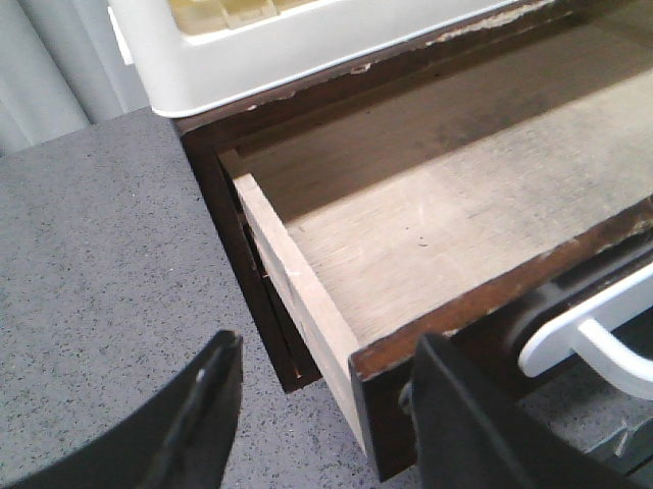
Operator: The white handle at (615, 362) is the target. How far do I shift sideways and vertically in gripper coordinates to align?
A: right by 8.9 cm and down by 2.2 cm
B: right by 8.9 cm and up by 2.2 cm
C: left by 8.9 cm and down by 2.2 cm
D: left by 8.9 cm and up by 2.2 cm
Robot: A
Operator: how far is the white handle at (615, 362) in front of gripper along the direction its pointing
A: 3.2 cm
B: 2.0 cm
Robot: A
